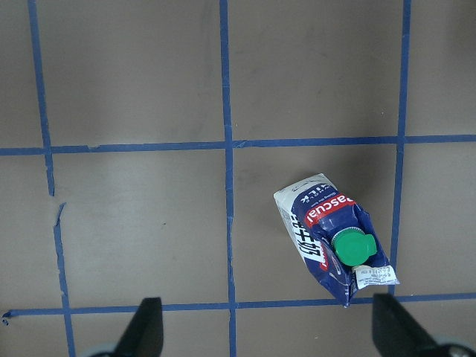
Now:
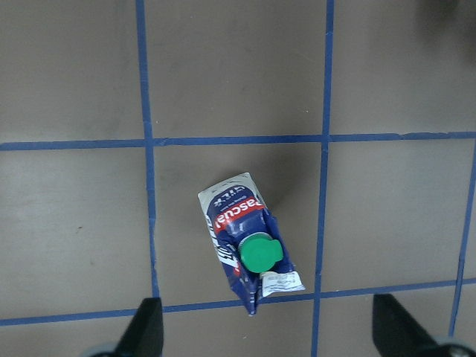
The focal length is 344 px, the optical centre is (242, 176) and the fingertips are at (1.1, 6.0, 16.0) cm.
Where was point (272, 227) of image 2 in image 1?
[365, 222]
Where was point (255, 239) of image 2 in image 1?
[348, 233]
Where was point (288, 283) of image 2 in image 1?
[383, 277]
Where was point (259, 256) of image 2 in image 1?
[353, 250]
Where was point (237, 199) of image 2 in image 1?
[327, 196]
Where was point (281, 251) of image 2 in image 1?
[375, 246]
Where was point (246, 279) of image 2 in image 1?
[339, 272]
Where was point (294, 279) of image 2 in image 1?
[389, 273]
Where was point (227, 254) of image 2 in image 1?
[312, 250]
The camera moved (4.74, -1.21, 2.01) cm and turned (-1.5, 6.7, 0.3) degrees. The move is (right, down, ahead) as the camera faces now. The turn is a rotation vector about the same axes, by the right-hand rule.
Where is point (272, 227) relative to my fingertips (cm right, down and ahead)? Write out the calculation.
In image 1: (365, 222)
Lens distortion: small
Without the rotation = (365, 222) rotated by (1.5, -6.7, -0.3) degrees = (321, 211)
Shift in x = 321 - 272 = 49 px
Pixels from centre = 321 - 242 = 79 px
Depth = (focal length · move right - pixels from centre · move ahead) / shift = (344 · 4.74 - 79 · 2.01) / 49 = (1630.56 - 158.79) / 49 = 1471.77 / 49 = 30.0 cm
Right of the camera = (x - centre x) · depth / focal length = (272 - 242) · 30.0 / 344 = 2.6 cm
Down from the camera = (y - centre y) · depth / focal length = (227 - 176) · 30.0 / 344 = 4.4 cm
Offset = (right, down, depth) - fingertips = (2.6, 4.4, 30.0) - (1.1, 6.0, 16.0) = (1.5, -1.6, 14.0) cm
Is that point where the fingertips would close? no
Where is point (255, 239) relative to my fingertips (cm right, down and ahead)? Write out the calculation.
In image 1: (348, 233)
Lens distortion: small
Without the rotation = (348, 233) rotated by (1.5, -6.7, -0.3) degrees = (305, 222)
Shift in x = 305 - 255 = 50 px
Pixels from centre = 305 - 242 = 63 px
Depth = (focal length · move right - pixels from centre · move ahead) / shift = (344 · 4.74 - 63 · 2.01) / 50 = (1630.56 - 126.63) / 50 = 1503.93 / 50 = 30.1 cm
Right of the camera = (x - centre x) · depth / focal length = (255 - 242) · 30.1 / 344 = 1.1 cm
Down from the camera = (y - centre y) · depth / focal length = (239 - 176) · 30.1 / 344 = 5.5 cm
Offset = (right, down, depth) - fingertips = (1.1, 5.5, 30.1) - (1.1, 6.0, 16.0) = (0.0, -0.5, 14.1) cm
Is that point where the fingertips would close? no
